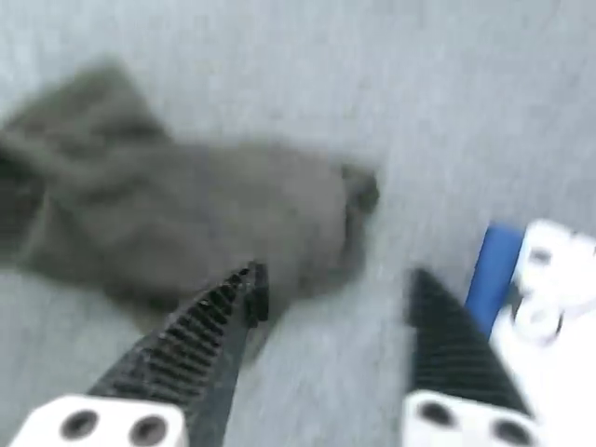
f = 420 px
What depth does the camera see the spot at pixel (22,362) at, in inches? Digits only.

9.6

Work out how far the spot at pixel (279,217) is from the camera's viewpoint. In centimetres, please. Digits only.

26.1

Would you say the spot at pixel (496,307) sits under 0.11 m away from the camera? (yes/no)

No.

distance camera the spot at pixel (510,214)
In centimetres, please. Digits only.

27.0

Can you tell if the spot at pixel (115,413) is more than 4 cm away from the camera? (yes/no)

Yes.

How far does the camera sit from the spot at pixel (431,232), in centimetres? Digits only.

26.5

